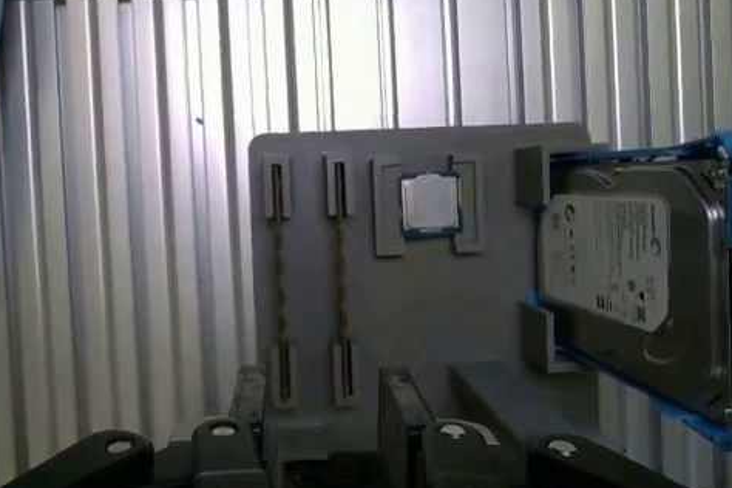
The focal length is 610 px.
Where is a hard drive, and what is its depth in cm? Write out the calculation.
Position in the image: (650, 281)
Edges: (652, 393), (656, 152)
Size in pixels = √((656 - 652)² + (393 - 152)²) = 241 px
Actual size ≈ 10.4 cm
Depth = focal length × actual size / size in pixels = 610 × 10.4 / 241 = 26.3 cm
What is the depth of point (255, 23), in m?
0.37
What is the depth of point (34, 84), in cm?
37.4
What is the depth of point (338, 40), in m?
0.37
